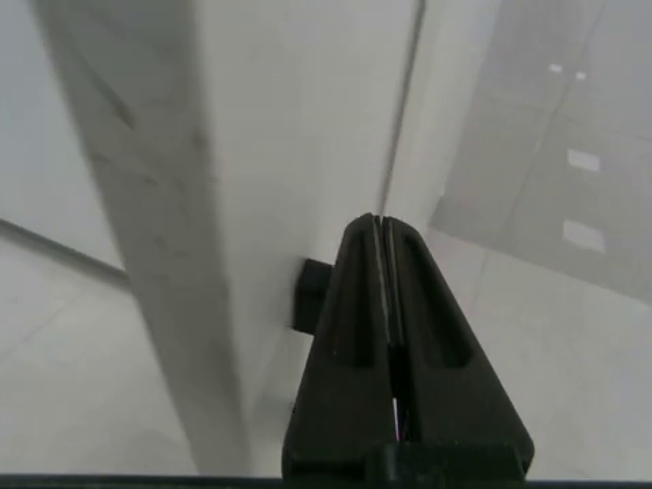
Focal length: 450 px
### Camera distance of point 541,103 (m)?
Approximately 0.907m.

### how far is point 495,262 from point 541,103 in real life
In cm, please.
Roughly 42.1cm.

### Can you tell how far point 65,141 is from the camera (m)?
Depth: 0.686m.

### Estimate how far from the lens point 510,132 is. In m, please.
Estimated at 0.974m.

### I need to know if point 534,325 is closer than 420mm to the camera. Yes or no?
no

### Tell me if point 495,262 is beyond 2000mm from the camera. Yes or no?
no

